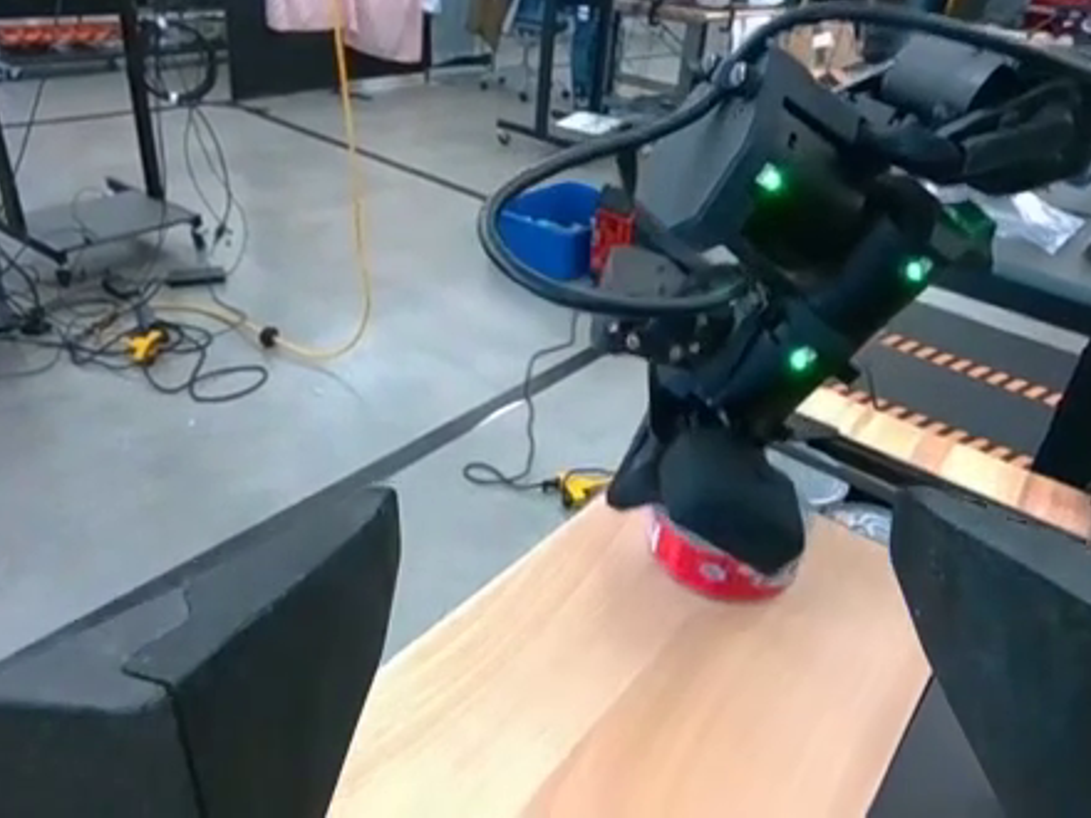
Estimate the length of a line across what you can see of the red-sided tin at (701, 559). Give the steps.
Real size ≈ 7.1 cm
Edge pixels: (651, 540), (780, 591)
Apparent size = sqrt((780 - 651)^2 + (591 - 540)^2) = 139 px
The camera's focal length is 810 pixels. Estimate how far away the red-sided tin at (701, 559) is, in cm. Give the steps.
Distance = focal length * real size / apparent size = 810 * 7.1 / 139 = 41.4 cm
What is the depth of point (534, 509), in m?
1.980
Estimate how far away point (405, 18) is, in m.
5.201
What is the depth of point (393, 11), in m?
5.109
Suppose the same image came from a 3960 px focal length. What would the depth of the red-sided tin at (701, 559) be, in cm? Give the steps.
Distance = focal length * real size / apparent size = 3960 * 7.1 / 139 = 202.3 cm
